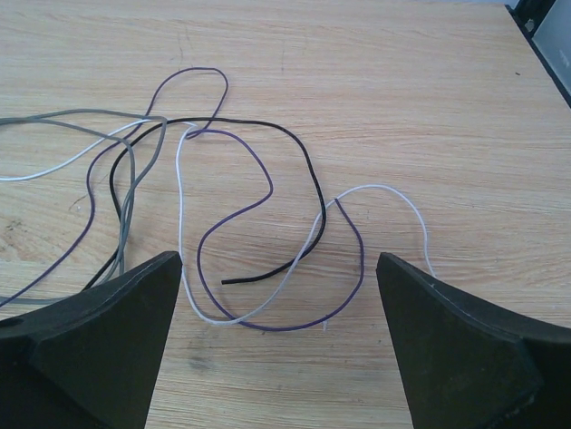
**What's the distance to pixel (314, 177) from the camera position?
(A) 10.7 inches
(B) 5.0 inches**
(A)

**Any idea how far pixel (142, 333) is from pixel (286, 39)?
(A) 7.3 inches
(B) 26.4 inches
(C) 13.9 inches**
(C)

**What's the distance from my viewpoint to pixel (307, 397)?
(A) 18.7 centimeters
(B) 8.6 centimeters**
(A)

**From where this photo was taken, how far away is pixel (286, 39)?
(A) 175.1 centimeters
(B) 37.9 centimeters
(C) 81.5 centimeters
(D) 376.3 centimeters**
(B)

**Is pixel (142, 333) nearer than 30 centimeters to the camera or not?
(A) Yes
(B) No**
(A)

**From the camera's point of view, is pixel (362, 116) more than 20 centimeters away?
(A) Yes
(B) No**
(A)

